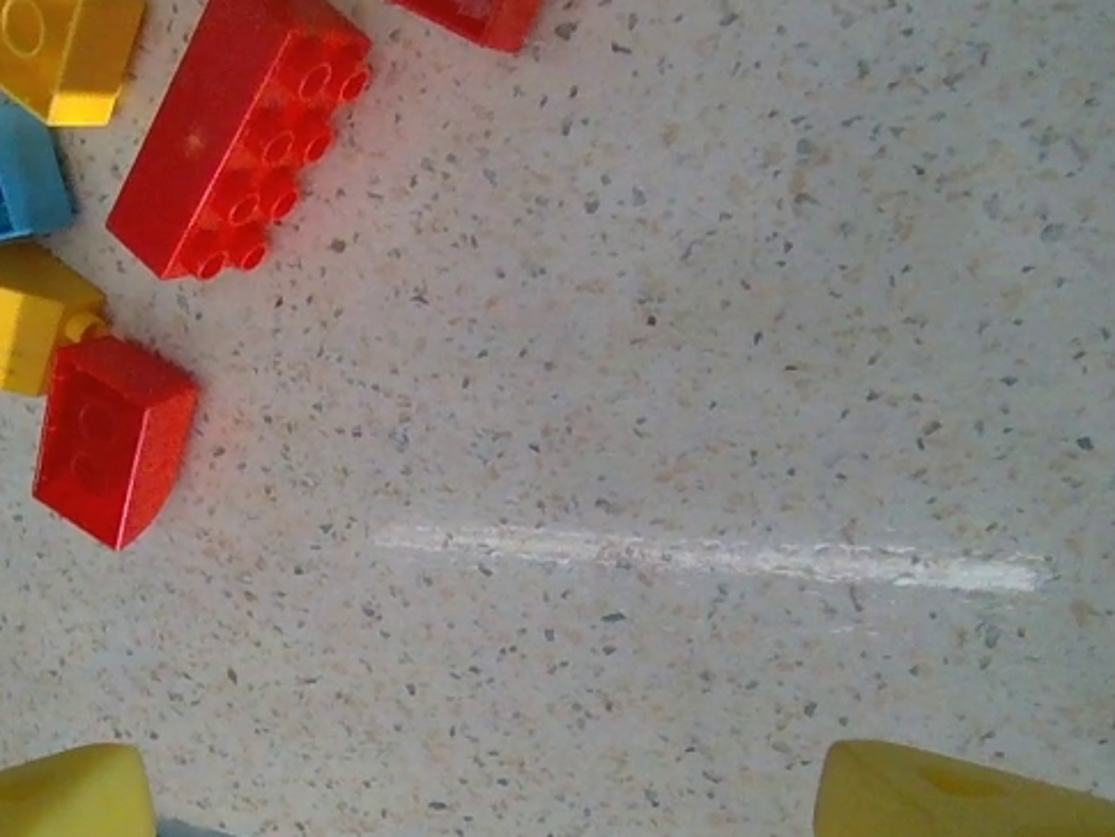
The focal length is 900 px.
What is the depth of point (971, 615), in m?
0.184
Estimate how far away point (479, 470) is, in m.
0.219
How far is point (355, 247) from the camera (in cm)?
21.3
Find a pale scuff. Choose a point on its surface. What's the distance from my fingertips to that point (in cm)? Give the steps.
Where the fingertips would meet: pixel (481, 787), depth ≈ 9.3 cm
Pale scuff: pixel (718, 559), depth ≈ 20.2 cm
Ahead = object depth - fingertip depth = 20.2 - 9.3 = 10.9 cm
Right of the fingertips ≈ 5.5 cm
Down from the fingertips ≈ -1.1 cm
Straight-line distance = sqrt(ahead^2 + right^2 + down^2) = sqrt(10.9^2 + 5.5^2 + (-1.1)^2) = 12.3 cm
